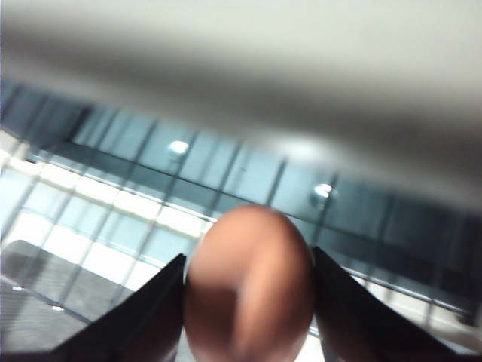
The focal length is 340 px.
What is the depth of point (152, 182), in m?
0.198
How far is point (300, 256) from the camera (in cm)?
10.4
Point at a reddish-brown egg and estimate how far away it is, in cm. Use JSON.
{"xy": [248, 297], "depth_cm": 9.3}
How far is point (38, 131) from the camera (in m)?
0.217
